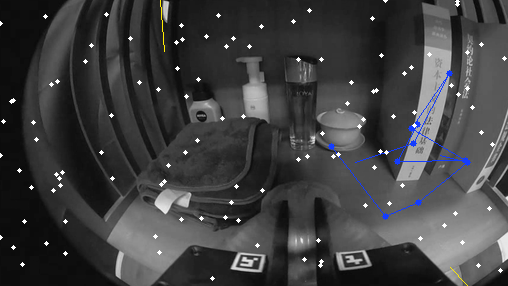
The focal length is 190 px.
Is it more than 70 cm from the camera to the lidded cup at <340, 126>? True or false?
False

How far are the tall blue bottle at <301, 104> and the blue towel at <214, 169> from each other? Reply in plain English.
Straight-line distance, the tall blue bottle at <301, 104> to the blue towel at <214, 169>: 18.8 cm.

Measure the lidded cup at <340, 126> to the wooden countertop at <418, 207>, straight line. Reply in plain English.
Straight-line distance, the lidded cup at <340, 126> to the wooden countertop at <418, 207>: 19.0 cm.

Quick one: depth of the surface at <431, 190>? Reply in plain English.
The image puts the surface at <431, 190> at a depth of 18.0 cm.

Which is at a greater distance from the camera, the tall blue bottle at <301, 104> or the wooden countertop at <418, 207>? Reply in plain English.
Between the tall blue bottle at <301, 104> and the wooden countertop at <418, 207>, the more distant from the lens is the tall blue bottle.

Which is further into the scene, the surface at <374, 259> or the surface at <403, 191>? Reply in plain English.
Comparing the surface at <374, 259> with the surface at <403, 191>, the object at greater depth is the surface at <403, 191>.

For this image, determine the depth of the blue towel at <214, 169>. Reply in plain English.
The blue towel at <214, 169> sits 22.0 cm from the camera.

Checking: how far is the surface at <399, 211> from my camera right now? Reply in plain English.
The depth of the surface at <399, 211> is 17.5 cm.

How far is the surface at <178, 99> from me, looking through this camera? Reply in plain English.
The image puts the surface at <178, 99> at a depth of 40.3 cm.

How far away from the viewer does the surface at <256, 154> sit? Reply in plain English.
The range from the camera to the surface at <256, 154> is 23.2 cm.

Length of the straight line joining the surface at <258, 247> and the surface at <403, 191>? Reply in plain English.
A straight line from the surface at <258, 247> to the surface at <403, 191> would be 23.3 cm long.

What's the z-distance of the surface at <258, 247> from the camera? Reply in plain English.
The camera is separated from the surface at <258, 247> by 8.7 cm.

